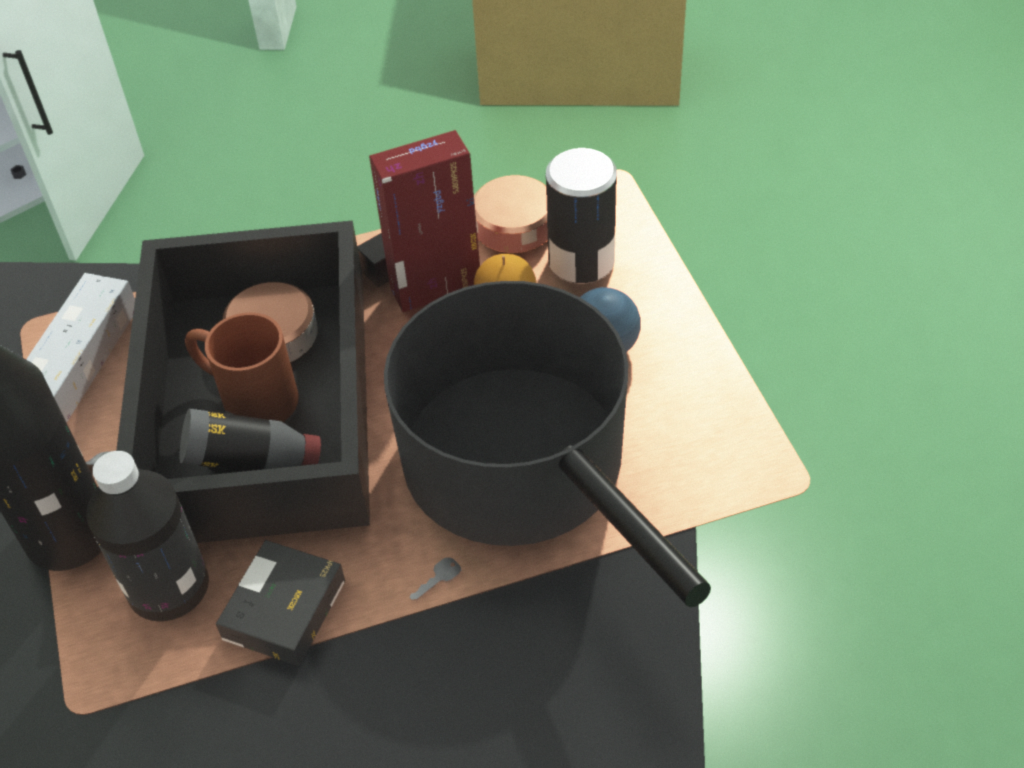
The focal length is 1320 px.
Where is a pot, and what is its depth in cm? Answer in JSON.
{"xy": [519, 407], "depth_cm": 119.7}
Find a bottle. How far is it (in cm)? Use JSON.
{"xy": [244, 443], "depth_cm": 108.7}
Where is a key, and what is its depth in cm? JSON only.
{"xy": [441, 574], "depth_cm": 108.8}
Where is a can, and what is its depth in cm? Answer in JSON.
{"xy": [512, 214], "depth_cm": 131.5}
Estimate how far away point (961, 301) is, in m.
2.34
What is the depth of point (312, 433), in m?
1.19
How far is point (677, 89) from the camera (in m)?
2.69
